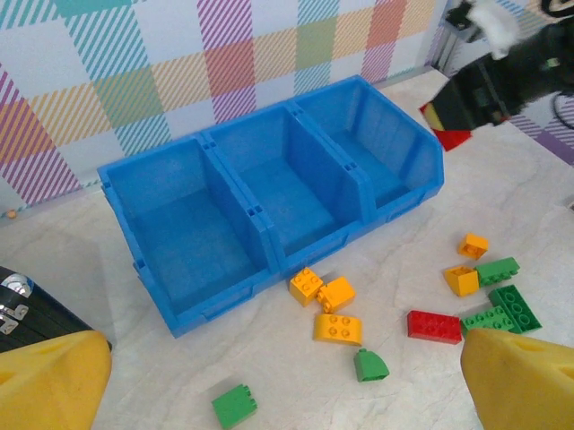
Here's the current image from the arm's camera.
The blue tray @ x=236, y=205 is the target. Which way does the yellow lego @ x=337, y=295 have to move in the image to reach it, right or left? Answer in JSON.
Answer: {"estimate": "left"}
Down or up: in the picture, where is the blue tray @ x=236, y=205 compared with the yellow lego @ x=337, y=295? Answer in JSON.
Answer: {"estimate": "up"}
